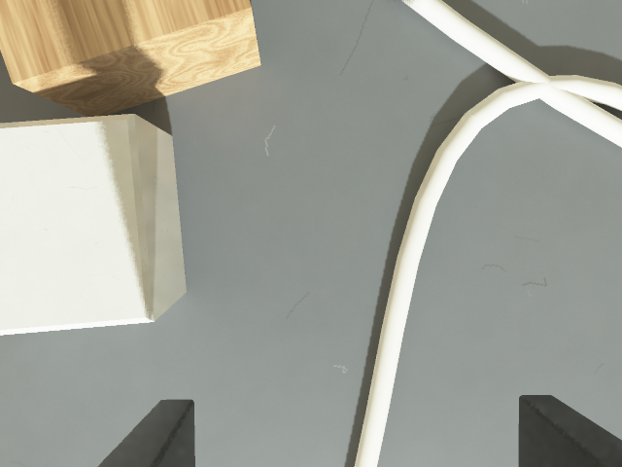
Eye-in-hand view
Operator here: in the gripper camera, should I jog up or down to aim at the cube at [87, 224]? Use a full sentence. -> Judging by the wrist camera, the tool tip reaches alignment with the cube at [87, 224] by moving up.
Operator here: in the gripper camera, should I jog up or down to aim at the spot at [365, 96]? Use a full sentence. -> Judging by the wrist camera, the tool tip reaches alignment with the spot at [365, 96] by moving up.
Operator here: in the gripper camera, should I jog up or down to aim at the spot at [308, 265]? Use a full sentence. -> Judging by the wrist camera, the tool tip reaches alignment with the spot at [308, 265] by moving up.
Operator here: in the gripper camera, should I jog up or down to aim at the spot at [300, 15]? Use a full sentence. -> Judging by the wrist camera, the tool tip reaches alignment with the spot at [300, 15] by moving up.
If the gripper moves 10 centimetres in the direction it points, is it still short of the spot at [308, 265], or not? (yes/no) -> no
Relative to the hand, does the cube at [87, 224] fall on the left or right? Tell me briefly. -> Measured against the claw, the cube at [87, 224] lies left.
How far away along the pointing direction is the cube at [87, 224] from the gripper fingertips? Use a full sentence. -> The remaining forward travel before the fingers are even with the cube at [87, 224] is 1.7 centimetres.
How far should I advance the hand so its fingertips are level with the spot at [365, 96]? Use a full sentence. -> Projected onto the approach axis, the distance from the fingertips to the spot at [365, 96] comes to 6.4 centimetres.
